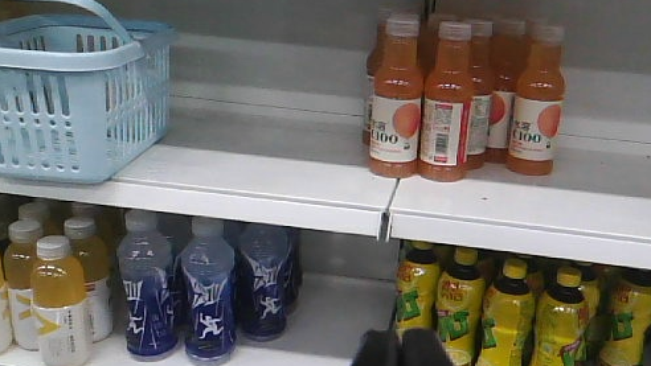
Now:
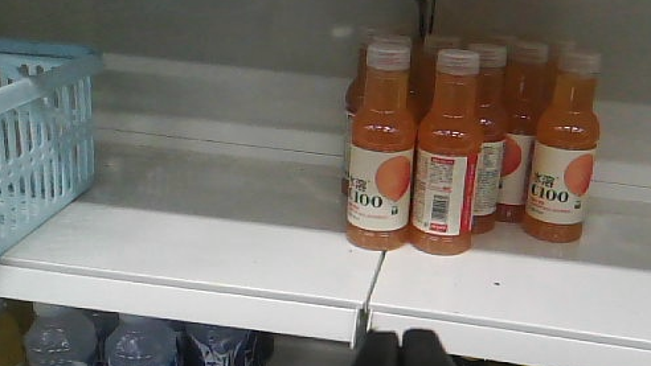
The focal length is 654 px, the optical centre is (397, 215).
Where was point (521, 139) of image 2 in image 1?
[505, 95]
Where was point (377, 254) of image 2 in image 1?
[393, 180]
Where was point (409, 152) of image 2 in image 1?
[418, 100]
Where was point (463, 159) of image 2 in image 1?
[459, 105]
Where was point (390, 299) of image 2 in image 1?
[405, 205]
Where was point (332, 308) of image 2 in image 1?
[362, 211]
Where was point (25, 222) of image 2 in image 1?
[128, 152]
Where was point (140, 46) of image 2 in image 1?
[197, 27]
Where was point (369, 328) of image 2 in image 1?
[390, 226]
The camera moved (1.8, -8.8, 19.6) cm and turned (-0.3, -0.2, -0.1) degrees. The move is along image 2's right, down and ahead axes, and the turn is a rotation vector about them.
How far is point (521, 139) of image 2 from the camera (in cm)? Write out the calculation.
Same point in image 1: (505, 95)
Lens distortion: small
With the camera's turn undone = (505, 95) rotated by (0.3, 0.2, 0.1) degrees = (508, 92)
Shift in y = 92 - 139 = -47 px
Pixels from centre = 92 - 215 = -123 px
Depth = (focal length * move down - pixels from centre * move ahead) / shift = (654 * (-8.8) - (-123) * 19.6) / (-47) = (-5755.2 - (-2410.8)) / (-47) = -3344.4 / (-47) = 71.2 cm
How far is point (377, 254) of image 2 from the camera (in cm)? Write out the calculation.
Same point in image 1: (393, 180)
Lens distortion: small
With the camera's turn undone = (393, 180) rotated by (0.3, 0.2, 0.1) degrees = (395, 177)
Shift in y = 177 - 254 = -77 px
Pixels from centre = 177 - 215 = -38 px
Depth = (focal length * move down - pixels from centre * move ahead) / shift = (654 * (-8.8) - (-38) * 19.6) / (-77) = (-5755.2 - (-744.8)) / (-77) = -5010.4 / (-77) = 65.1 cm
